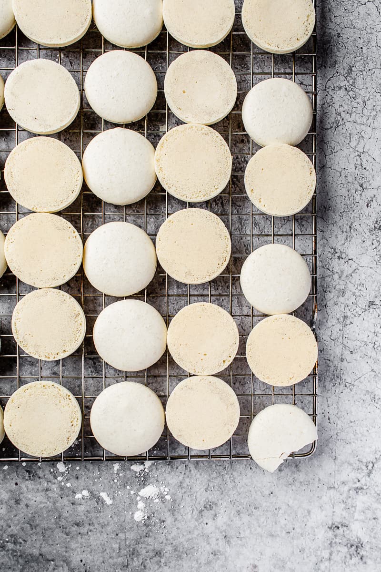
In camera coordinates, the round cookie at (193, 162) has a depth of thirteen inches.
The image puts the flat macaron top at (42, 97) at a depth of thirteen inches.
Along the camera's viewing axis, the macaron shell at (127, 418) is fourteen inches out.
